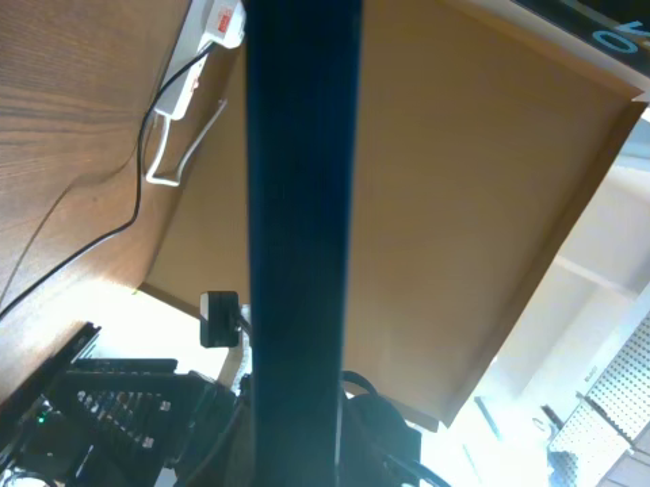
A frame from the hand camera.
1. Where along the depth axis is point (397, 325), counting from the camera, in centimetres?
98.8 centimetres
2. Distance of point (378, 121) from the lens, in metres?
0.903 metres
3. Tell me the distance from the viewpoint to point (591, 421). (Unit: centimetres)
216.1 centimetres
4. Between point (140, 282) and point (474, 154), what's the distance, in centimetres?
74.1 centimetres
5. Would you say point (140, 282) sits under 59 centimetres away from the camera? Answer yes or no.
No
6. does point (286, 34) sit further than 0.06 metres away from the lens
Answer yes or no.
No
